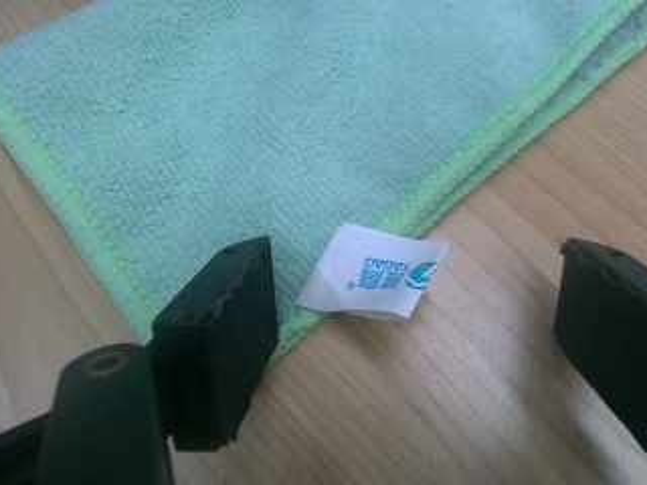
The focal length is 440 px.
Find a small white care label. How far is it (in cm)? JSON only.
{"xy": [375, 267], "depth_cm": 9.8}
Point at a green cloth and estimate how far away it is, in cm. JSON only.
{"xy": [209, 124], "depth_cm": 12.5}
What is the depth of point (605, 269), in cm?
7.6
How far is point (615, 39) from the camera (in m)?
0.139
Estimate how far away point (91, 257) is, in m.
0.113
